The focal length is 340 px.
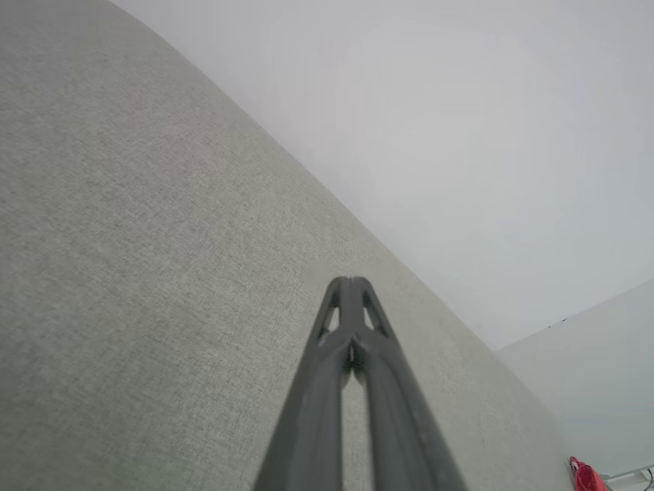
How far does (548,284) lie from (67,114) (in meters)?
0.784

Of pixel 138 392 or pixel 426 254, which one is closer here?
pixel 138 392

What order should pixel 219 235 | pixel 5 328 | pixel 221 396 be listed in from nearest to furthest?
pixel 5 328, pixel 221 396, pixel 219 235

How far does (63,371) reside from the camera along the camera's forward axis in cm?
14.0

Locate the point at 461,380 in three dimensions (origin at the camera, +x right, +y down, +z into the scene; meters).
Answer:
(0.143, 0.145, 0.351)

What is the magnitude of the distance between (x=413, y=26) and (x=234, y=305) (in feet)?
1.432

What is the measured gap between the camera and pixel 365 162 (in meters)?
0.566

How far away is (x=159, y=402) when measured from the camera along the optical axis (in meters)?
0.158

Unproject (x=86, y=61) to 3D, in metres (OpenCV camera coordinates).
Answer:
(-0.180, -0.138, 0.249)

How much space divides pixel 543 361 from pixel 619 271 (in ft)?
1.031

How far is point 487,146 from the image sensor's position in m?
0.515

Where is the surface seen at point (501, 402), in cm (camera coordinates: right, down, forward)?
(21.1, 19.1, 39.5)

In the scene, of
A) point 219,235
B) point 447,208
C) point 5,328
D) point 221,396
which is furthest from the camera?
point 447,208

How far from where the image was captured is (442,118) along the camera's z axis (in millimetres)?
504

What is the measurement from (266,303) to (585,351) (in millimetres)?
918

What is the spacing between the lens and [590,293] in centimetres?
66.5

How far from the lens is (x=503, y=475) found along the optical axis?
30.8 cm

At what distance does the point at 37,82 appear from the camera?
0.678 ft

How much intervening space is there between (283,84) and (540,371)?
92.1 centimetres

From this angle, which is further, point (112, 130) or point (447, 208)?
point (447, 208)

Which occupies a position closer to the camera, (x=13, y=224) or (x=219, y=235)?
(x=13, y=224)

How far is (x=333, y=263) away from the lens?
1.024 feet

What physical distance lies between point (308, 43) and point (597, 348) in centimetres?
93.7
